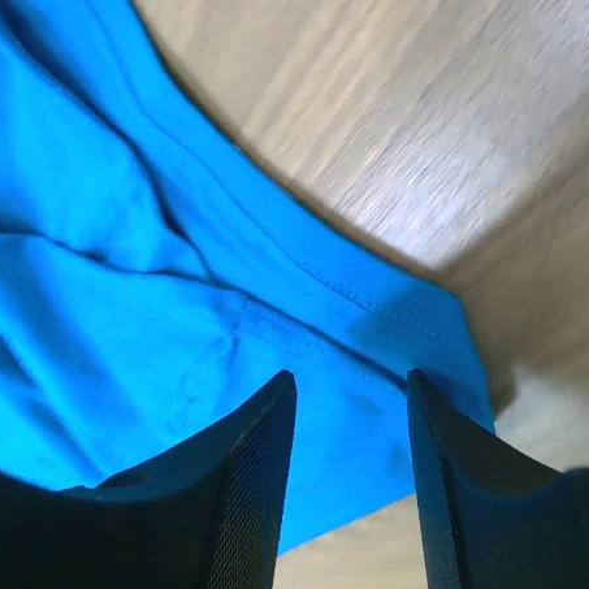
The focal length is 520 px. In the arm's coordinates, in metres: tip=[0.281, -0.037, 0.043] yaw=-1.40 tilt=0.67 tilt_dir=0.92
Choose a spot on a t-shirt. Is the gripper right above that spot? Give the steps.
T-shirt: at (105, 286)
Going straight down, the gripper lands at: (384, 351)
Gap right in the picture ≈ -0.129 m
Gap up in the picture ≈ 0.004 m
Picture right, in the arm's axes = (cos(yaw), sin(yaw)) = (cos(-1.40), sin(-1.40)) = (0.170, -0.985)
Picture up, in the arm's axes = (-sin(yaw), cos(yaw)) = (0.985, 0.170)
Move = gap right × picture right + gap up × picture up = -0.129 × (0.170, -0.985) + 0.004 × (0.985, 0.170) = (-0.018, 0.128) m
New position = tip + move = (0.281, -0.037) + (-0.018, 0.128) = (0.263, 0.091) m
Length of the move = √((-0.018)² + 0.128²) = 0.129 m
Lined up (within 0.02 m)? 0.129 ≥ 0.02, so no
